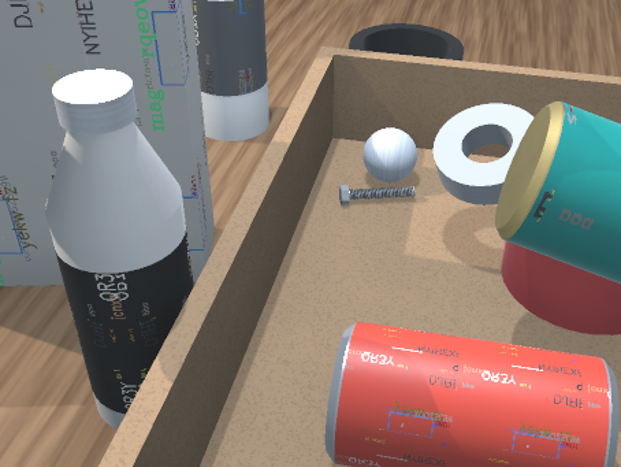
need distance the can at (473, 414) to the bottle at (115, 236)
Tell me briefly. The distance is about 16.5 centimetres.
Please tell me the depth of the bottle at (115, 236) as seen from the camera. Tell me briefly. I'd say 30.7 centimetres.
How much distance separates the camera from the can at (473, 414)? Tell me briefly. About 31.3 centimetres.
